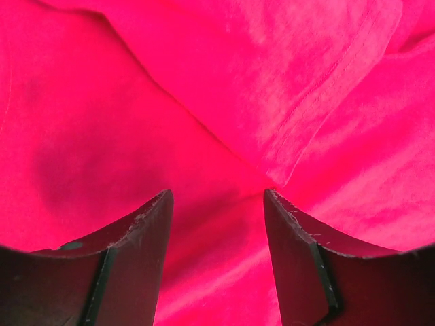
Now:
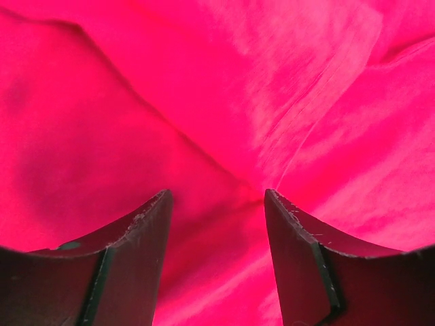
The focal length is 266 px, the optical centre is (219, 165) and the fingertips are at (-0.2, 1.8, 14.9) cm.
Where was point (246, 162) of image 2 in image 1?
[259, 150]
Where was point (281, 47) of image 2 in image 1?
[297, 36]
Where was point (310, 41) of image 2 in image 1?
[327, 29]
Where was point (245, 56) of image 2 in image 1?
[260, 45]
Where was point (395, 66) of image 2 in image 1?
[414, 55]
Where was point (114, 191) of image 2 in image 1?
[129, 180]
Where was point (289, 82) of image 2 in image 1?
[304, 71]
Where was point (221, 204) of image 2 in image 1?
[231, 192]
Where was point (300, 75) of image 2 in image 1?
[316, 64]
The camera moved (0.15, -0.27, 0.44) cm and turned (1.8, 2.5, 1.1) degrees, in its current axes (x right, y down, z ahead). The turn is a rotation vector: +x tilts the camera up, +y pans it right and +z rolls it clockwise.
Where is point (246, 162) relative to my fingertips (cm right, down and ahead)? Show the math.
Same point in image 1: (259, 150)
Lens distortion: small
Without the rotation = (259, 150) rotated by (-1.8, -2.5, -1.1) degrees = (247, 158)
Shift in y = 158 - 162 = -4 px, too small to triangulate
Estimated depth ~ 16.6 cm
Right of the camera = (x - centre x) * depth / focal length = (246 - 219) * 16.6 / 266 = 1.7 cm
Down from the camera = (y - centre y) * depth / focal length = (162 - 165) * 16.6 / 266 = -0.2 cm
From the fingertips = (right, down, depth) - fingertips = (1.7, -0.2, 16.6) - (-0.2, 1.8, 14.9) = (1.9, -2.0, 1.7) cm
Is that point where the fingertips would close? no
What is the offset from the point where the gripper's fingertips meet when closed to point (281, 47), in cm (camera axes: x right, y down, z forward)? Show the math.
Same point in image 1: (297, 36)
Lens distortion: small
Without the rotation = (297, 36) rotated by (-1.8, -2.5, -1.1) degrees = (281, 46)
Shift in y = 46 - 47 = -1 px, too small to triangulate
Estimated depth ~ 15.9 cm
Right of the camera = (x - centre x) * depth / focal length = (281 - 219) * 15.9 / 266 = 3.7 cm
Down from the camera = (y - centre y) * depth / focal length = (47 - 165) * 15.9 / 266 = -7.1 cm
From the fingertips = (right, down, depth) - fingertips = (3.7, -7.1, 15.9) - (-0.2, 1.8, 14.9) = (3.9, -8.9, 1.0) cm
Is that point where the fingertips would close? no
